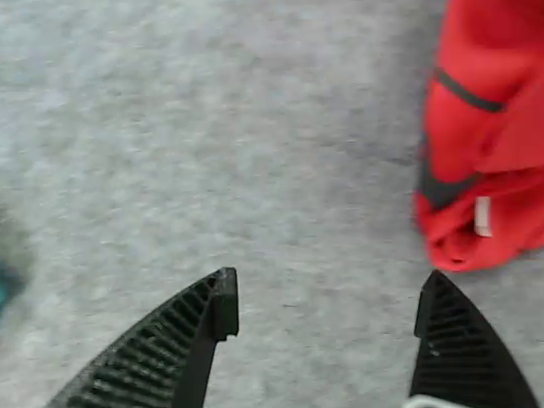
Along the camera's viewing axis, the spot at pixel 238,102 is 22 cm out.
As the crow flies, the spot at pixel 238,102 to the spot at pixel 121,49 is 6 cm.
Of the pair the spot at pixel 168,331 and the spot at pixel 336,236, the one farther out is the spot at pixel 336,236.
